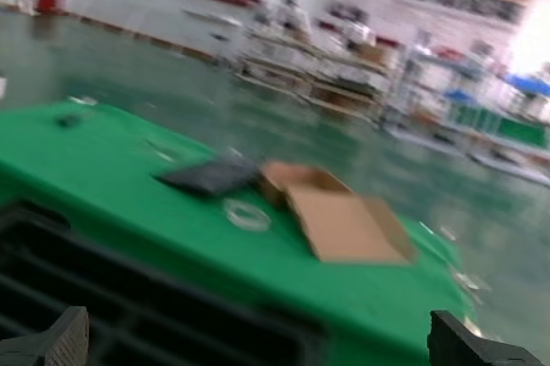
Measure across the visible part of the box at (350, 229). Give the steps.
Real size ≈ 38.1 cm
Opposite edges: (260, 183), (411, 260)
Apparent size = √((411 - 260)² + (260 - 183)²) = 169 px
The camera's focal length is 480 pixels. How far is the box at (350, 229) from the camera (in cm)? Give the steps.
Distance = focal length · real size / apparent size = 480 · 38.1 / 169 = 108.2 cm
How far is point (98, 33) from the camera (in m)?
7.626
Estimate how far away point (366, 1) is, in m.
6.859
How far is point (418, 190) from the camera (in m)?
4.536
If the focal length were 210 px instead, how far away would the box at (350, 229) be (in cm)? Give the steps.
Distance = focal length · real size / apparent size = 210 · 38.1 / 169 = 47.3 cm
